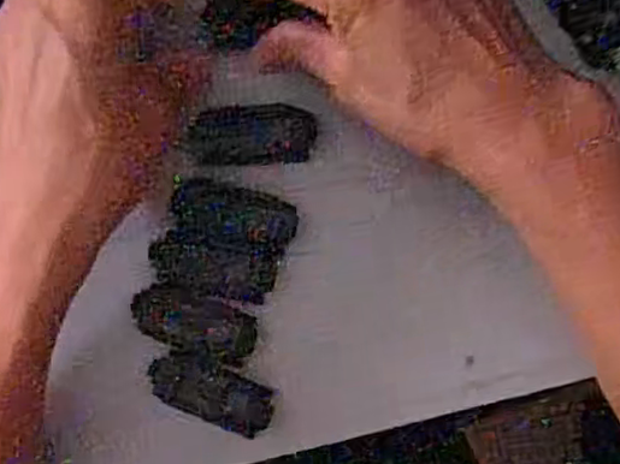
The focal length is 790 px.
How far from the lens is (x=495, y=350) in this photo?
0.332m

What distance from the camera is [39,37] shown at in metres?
0.263

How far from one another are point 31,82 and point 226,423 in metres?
0.149

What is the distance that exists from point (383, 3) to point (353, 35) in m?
0.015

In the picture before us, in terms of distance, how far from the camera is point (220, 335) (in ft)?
1.042

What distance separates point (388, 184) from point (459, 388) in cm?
8.9

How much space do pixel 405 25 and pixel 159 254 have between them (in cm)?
12.4

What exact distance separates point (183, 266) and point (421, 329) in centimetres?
10.3

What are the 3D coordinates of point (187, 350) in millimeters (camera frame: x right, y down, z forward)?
(-50, 48, 314)

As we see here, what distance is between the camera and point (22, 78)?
10.39 inches

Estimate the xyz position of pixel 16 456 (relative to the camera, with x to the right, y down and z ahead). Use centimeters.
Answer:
(-10.2, 7.8, 25.7)

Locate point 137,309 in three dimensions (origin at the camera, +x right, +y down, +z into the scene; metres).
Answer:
(-0.069, 0.031, 0.310)

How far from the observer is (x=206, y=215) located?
319 mm

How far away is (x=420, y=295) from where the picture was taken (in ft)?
1.115

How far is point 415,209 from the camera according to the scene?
0.339 metres

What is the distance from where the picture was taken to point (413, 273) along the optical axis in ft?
1.116

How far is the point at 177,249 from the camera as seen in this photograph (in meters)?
0.317
